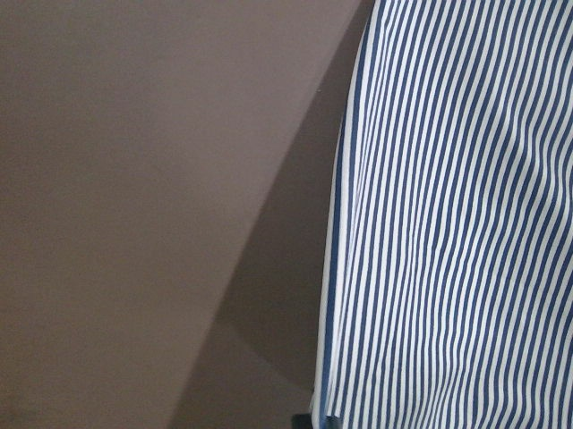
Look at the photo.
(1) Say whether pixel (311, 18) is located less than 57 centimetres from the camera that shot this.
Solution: Yes.
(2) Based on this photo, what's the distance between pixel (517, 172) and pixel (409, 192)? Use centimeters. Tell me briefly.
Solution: distance from pixel (517, 172) to pixel (409, 192) is roughly 7.0 centimetres
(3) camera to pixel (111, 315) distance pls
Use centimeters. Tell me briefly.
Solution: The camera is separated from pixel (111, 315) by 23.0 centimetres.
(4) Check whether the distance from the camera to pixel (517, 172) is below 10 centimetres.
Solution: No.
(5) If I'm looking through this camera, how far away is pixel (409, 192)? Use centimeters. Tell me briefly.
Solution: The z-distance from the camera to pixel (409, 192) is 24.6 centimetres.
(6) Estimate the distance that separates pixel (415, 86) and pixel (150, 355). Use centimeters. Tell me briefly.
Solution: The distance separating pixel (415, 86) and pixel (150, 355) is roughly 22.0 centimetres.
